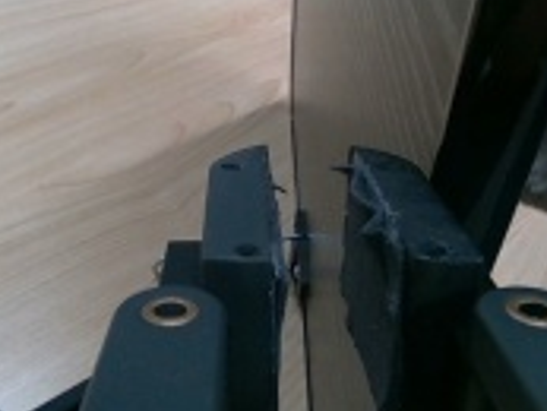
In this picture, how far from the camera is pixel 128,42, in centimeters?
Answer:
Its depth is about 43.3 cm.
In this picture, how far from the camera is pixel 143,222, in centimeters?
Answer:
Its depth is about 34.0 cm.
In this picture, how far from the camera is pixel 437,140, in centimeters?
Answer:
Its depth is about 9.2 cm.
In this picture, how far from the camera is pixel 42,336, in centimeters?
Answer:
Its depth is about 28.1 cm.
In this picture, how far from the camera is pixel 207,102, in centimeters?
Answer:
Its depth is about 41.9 cm.
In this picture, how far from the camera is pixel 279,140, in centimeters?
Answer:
Its depth is about 41.9 cm.
